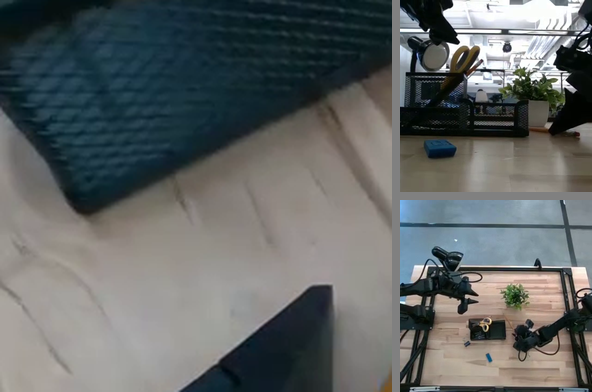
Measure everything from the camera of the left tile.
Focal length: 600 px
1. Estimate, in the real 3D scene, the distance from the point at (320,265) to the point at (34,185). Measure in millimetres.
60 mm.
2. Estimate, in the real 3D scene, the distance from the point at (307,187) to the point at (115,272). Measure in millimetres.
40 mm.
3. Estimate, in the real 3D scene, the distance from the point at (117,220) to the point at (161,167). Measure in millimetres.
14 mm.
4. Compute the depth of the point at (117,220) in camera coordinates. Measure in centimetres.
12.5 cm.
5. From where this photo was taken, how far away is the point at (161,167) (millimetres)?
125 mm.
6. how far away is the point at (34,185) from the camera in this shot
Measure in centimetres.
13.2 cm.
